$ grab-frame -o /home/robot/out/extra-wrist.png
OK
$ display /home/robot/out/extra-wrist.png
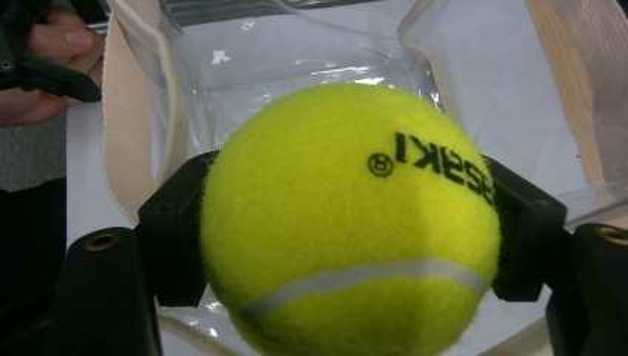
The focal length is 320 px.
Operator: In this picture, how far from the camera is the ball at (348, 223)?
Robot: Estimated at 2 inches.
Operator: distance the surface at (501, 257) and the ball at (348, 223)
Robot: Best guess: 2 inches.
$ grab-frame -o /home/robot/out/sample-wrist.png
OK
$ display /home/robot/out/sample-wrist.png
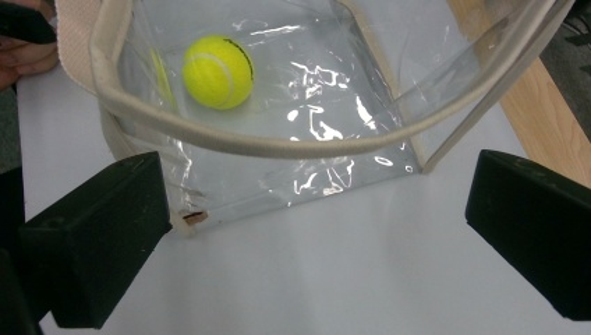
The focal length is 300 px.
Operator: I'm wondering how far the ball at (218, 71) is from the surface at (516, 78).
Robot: 9 inches or so.
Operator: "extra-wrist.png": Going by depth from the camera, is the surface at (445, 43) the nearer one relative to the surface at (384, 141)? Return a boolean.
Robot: false
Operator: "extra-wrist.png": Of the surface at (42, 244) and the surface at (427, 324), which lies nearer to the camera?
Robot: The surface at (427, 324) is in front.
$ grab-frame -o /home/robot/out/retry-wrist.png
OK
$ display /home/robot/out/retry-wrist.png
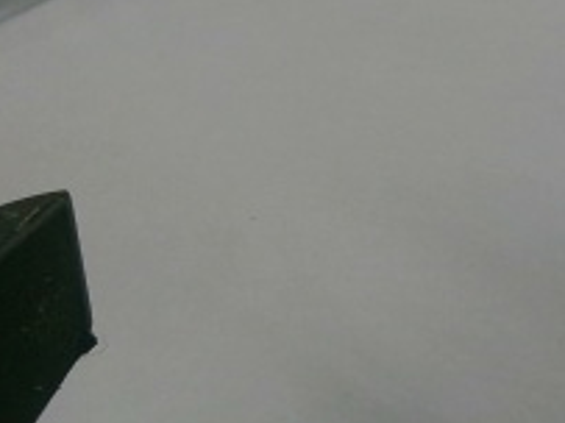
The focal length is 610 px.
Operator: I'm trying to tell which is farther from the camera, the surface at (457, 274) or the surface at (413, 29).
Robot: The surface at (413, 29), I'd say.
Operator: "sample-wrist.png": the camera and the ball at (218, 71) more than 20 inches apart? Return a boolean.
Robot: false
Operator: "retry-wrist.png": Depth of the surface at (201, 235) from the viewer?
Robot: I'd say 8 inches.
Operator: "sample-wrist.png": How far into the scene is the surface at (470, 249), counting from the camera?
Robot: Close to 11 inches.
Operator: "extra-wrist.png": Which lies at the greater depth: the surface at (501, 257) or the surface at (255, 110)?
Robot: The farther one is the surface at (255, 110).
